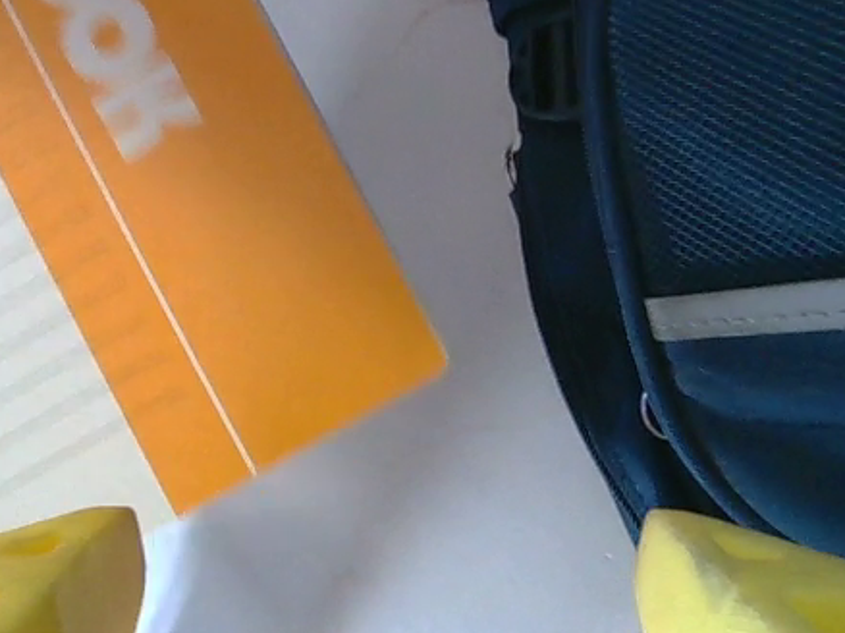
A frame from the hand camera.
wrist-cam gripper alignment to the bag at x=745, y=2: Right by 7.1 cm, then up by 5.3 cm.
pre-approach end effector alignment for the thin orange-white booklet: Left by 6.2 cm, then up by 0.5 cm.
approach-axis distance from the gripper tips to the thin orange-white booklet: 6.7 cm.
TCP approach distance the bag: 9.0 cm.
